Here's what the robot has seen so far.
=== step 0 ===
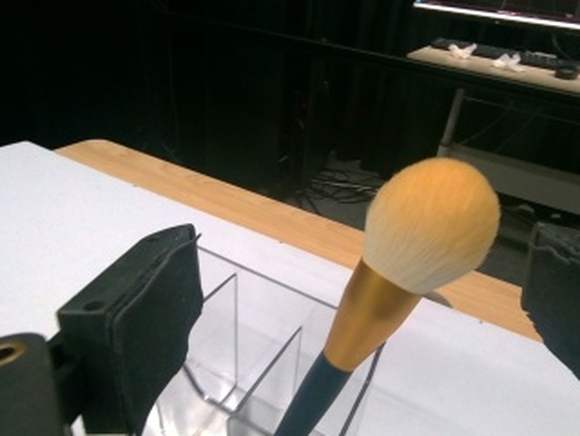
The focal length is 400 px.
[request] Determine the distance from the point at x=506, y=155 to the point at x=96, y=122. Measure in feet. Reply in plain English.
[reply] In the real scene, the point at x=506, y=155 and the point at x=96, y=122 are separated by 5.0 ft, point to point.
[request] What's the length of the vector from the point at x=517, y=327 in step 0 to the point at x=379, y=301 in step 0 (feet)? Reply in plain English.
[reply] Measured in 3D, the distance from the point at x=517, y=327 in step 0 to the point at x=379, y=301 in step 0 is 0.9 ft.
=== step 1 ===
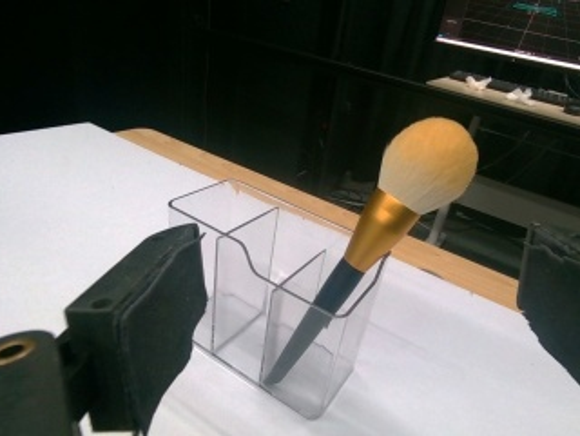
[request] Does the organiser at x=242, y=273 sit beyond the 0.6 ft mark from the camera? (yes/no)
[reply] Yes.
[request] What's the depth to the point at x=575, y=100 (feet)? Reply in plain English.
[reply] From the lens, the point at x=575, y=100 is about 3.9 ft away.
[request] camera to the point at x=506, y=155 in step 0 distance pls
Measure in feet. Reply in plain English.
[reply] The photo places the point at x=506, y=155 in step 0 at a depth of 5.0 ft.
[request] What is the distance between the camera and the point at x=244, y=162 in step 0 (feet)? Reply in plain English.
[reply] The point at x=244, y=162 in step 0 appears at a camera distance of 5.4 ft.
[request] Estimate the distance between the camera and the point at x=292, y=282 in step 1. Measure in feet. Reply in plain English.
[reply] The estimated depth of the point at x=292, y=282 in step 1 from the camera is 0.8 ft.
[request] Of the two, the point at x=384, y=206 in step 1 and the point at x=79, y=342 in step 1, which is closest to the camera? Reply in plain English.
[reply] Between the point at x=384, y=206 in step 1 and the point at x=79, y=342 in step 1, the one closer to the camera is the point at x=79, y=342 in step 1.
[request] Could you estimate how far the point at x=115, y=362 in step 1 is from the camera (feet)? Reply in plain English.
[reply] The estimated depth of the point at x=115, y=362 in step 1 from the camera is 0.2 ft.
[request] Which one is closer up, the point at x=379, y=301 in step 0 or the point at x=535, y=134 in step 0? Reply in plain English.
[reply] Measured from the camera, the closer of the point at x=379, y=301 in step 0 and the point at x=535, y=134 in step 0 is the point at x=379, y=301 in step 0.
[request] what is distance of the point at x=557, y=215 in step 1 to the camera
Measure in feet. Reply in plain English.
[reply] In camera coordinates, the point at x=557, y=215 in step 1 has a depth of 4.8 ft.
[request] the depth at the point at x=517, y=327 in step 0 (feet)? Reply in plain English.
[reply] The camera sees the point at x=517, y=327 in step 0 at a depth of 1.1 ft.
